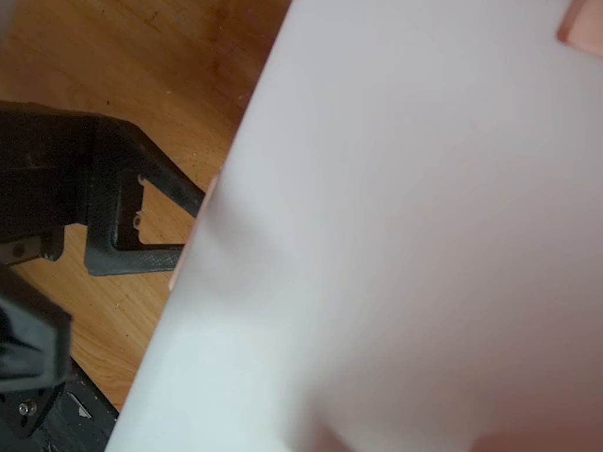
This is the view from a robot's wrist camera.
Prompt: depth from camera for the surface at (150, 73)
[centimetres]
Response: 34.1

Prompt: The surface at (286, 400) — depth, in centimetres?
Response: 10.9

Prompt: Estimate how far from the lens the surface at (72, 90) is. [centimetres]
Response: 37.4

